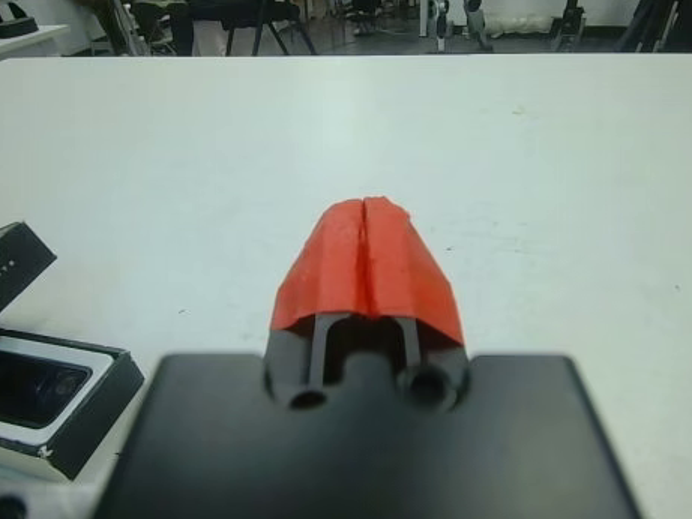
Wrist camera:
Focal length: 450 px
Quick sanity check: pixel (216, 314) more than 600 millimetres out from the camera? True or false? False
Check which of pixel (680, 332) and pixel (520, 197) is farther from the camera. Answer in a sentence. The more distant is pixel (520, 197).
For this image, determine the depth of pixel (84, 422). Roughly is fine. Tell me briefly. Looks like 177 millimetres.
Range to pixel (554, 32)? Roughly is fine. Answer in a sentence. It's about 2627 millimetres away.
Give me the range from the camera to pixel (575, 339). Roughly is fine. Tell me briefly. 199 millimetres.
What's the depth of pixel (191, 164) in this frame? Roughly is fine. Answer in a sentence. I'd say 393 millimetres.
Please compute the straight-line distance between pixel (216, 314) and pixel (520, 197). Roughly is fine. Tell me briefly. Approximately 208 millimetres.
